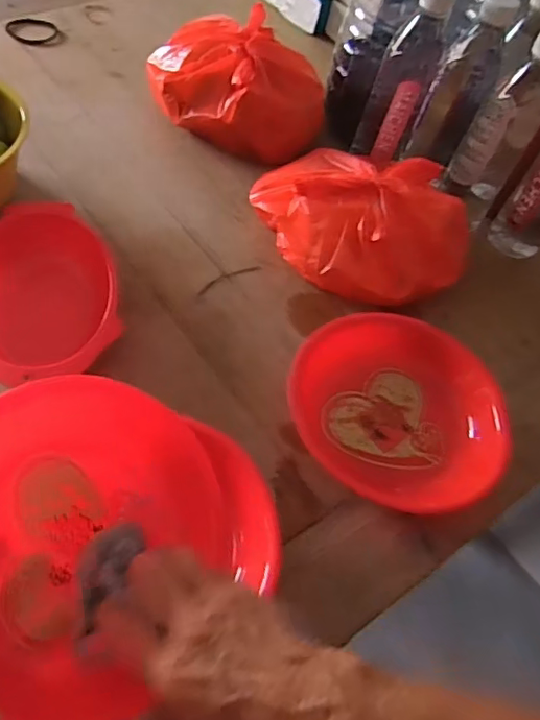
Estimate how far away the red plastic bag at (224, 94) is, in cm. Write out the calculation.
Edge pixels: (185, 23), (294, 159)
Physical span ≈ 21.6 cm
Span in the image = √((294 - 185)² + (159 - 23)²) = 174 px
Focal length ≈ 590 px
Depth = focal length · physical span / span in the image = 590 · 21.6 / 174 = 73.2 cm
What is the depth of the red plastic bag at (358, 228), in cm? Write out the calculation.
Edge pixels: (251, 205), (466, 205)
Physical span ≈ 22.9 cm
Span in the image = 466 - 251 = 215 px
Depth = focal length · physical span / span in the image = 590 · 22.9 / 215 = 62.8 cm
